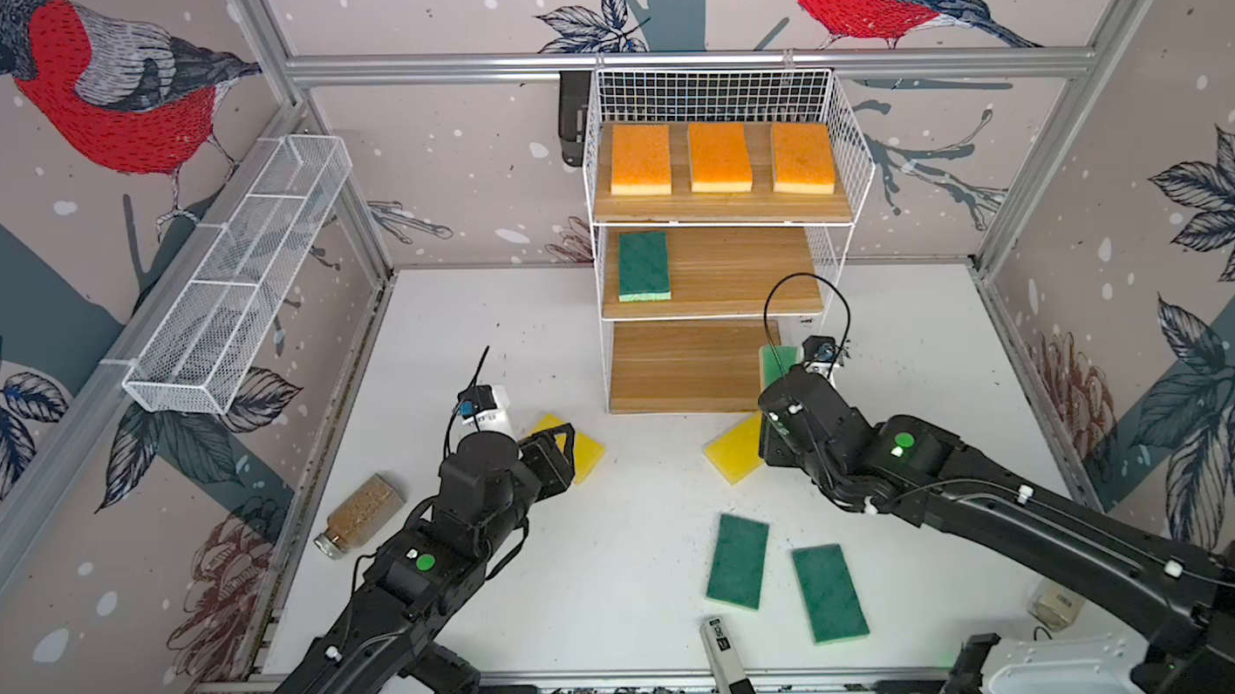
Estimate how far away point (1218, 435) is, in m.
0.75
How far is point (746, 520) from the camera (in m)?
0.90
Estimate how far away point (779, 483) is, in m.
0.95
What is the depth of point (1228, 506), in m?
0.74
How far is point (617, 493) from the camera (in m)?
0.95
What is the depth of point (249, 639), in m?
0.86
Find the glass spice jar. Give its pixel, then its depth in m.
(371, 506), 0.878 m
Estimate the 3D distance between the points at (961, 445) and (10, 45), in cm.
90.8
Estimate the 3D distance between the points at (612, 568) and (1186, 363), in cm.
77.7
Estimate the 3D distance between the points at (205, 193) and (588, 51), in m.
0.56
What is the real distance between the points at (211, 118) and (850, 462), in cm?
88.5
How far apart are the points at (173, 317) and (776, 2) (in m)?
0.87
